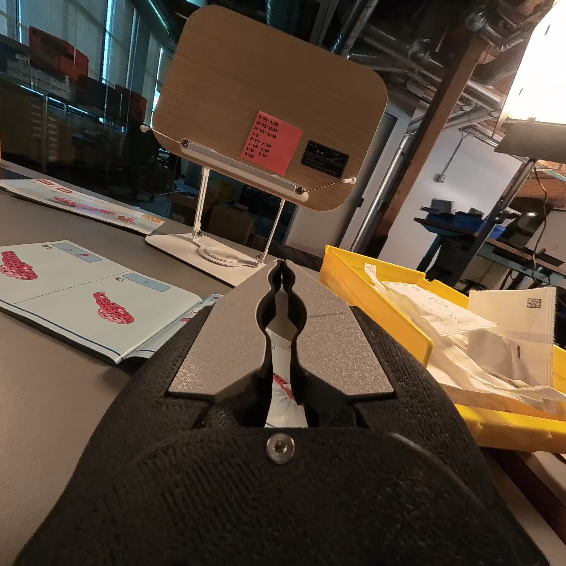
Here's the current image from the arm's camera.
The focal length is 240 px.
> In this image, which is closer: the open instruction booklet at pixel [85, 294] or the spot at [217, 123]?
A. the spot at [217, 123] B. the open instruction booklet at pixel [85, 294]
B
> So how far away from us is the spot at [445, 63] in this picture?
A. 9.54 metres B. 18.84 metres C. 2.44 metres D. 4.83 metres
C
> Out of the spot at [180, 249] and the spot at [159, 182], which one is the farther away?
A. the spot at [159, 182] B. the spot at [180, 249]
A
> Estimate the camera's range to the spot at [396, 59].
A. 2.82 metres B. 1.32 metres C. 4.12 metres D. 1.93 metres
A
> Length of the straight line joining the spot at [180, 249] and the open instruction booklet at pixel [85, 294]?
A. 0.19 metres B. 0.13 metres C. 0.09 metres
A
